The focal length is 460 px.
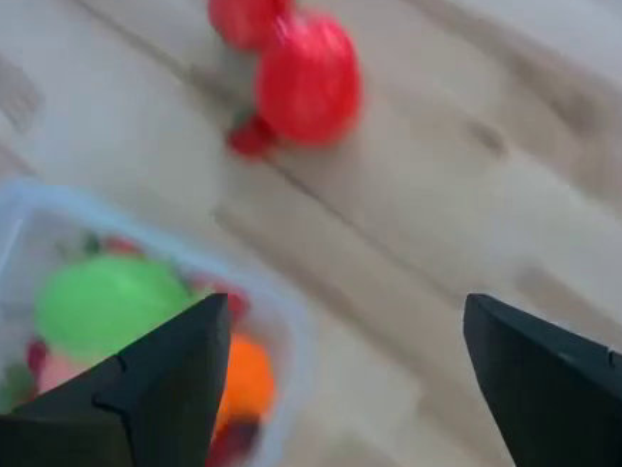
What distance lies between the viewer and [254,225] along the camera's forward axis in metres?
0.265

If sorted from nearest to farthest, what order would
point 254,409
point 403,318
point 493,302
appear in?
point 493,302 → point 254,409 → point 403,318

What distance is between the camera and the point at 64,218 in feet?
0.925

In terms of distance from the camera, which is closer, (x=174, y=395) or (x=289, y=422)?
(x=174, y=395)

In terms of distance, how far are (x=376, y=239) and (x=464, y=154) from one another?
0.067 meters

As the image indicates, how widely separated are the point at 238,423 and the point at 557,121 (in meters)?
0.226

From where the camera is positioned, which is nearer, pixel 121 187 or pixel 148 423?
pixel 148 423

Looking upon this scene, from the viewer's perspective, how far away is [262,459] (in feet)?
0.847

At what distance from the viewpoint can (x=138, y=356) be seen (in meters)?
0.073

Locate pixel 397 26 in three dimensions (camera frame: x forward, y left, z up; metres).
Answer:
(0.260, -0.049, 0.117)

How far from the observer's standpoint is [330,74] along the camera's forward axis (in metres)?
0.210

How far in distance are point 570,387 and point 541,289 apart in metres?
0.190

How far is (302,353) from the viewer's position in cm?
25.8

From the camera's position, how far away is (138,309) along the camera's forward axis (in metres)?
0.212

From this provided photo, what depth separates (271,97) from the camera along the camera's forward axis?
0.738 ft

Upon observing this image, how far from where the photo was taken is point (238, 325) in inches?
10.37

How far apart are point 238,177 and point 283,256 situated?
0.174ft

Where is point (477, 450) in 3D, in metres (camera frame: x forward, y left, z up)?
(0.243, -0.088, -0.115)

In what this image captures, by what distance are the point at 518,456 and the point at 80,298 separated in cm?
19.2

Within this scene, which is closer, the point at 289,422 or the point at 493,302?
the point at 493,302

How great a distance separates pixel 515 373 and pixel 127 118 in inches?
10.33

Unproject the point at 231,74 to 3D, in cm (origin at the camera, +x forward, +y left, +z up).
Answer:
(27.2, 4.7, 9.3)

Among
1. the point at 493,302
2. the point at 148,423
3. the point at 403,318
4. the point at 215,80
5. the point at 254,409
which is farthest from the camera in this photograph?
the point at 215,80
